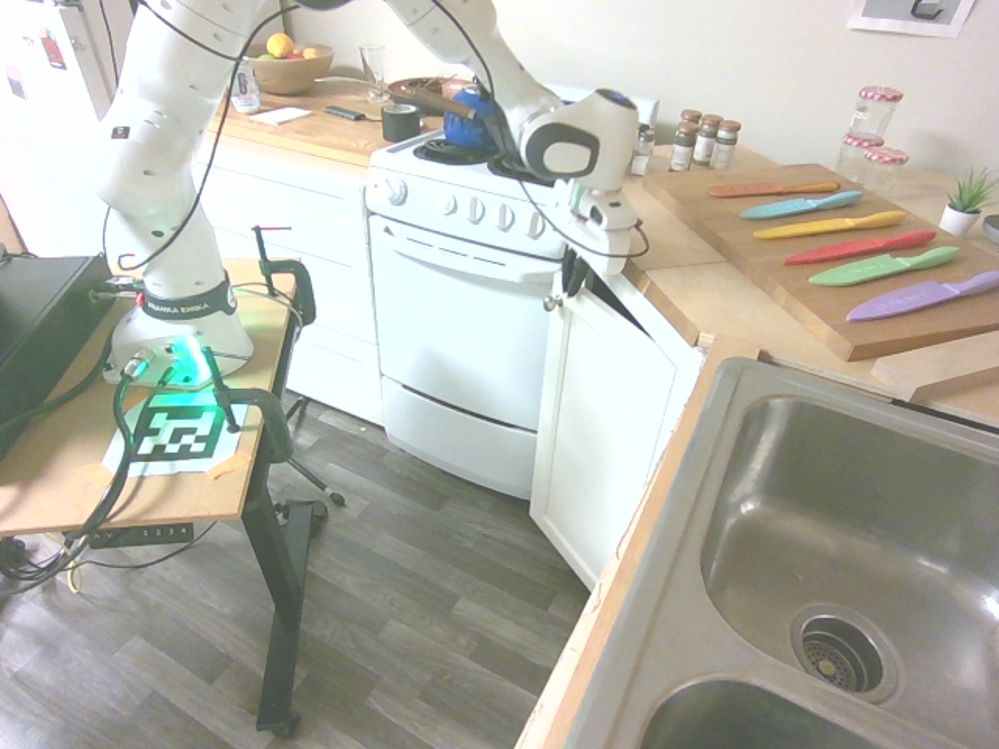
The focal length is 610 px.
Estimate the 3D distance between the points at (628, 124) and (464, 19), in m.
0.278
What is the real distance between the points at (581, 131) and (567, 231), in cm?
20.1
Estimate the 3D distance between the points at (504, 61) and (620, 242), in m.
0.315
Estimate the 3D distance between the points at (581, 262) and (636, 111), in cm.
25.4
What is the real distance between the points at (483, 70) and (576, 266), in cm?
34.1
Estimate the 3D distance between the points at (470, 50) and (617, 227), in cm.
32.8
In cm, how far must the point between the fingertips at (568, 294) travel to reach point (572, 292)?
1.5
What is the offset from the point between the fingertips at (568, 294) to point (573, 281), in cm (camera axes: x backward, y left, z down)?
3.8, -0.4, -1.7
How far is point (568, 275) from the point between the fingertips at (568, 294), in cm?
4.5
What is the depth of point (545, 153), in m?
0.879
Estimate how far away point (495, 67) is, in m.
0.898
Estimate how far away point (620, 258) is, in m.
0.972
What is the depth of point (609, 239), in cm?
94.8
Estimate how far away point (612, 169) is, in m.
0.926
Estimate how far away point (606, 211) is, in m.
0.942
